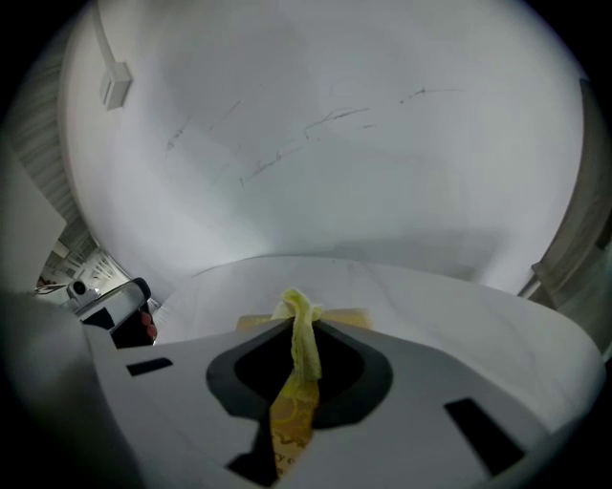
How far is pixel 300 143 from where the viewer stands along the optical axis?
174 mm

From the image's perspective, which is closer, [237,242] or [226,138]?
[226,138]

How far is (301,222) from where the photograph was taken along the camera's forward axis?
0.860ft

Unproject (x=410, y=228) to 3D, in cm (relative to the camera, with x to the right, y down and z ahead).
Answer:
(18.9, -3.1, 22.6)

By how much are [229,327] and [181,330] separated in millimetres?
219

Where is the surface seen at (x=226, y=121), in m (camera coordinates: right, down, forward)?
(-0.118, -0.186, 0.160)

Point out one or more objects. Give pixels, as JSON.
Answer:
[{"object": "cloth", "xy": [304, 345]}]

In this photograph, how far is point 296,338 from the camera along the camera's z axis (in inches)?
3.66

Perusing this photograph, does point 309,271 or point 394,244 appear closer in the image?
point 309,271

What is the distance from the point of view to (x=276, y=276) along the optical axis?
10.28 inches

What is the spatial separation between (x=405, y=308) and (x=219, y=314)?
1.056ft

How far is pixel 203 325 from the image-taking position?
0.844 feet

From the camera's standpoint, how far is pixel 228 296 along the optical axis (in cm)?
28.7

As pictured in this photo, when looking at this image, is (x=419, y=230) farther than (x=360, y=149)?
Yes

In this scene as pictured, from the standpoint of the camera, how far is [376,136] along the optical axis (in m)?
0.148

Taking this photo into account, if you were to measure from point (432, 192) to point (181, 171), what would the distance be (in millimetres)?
461

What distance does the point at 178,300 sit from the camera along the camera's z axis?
42.0 centimetres

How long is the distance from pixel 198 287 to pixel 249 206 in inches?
13.89
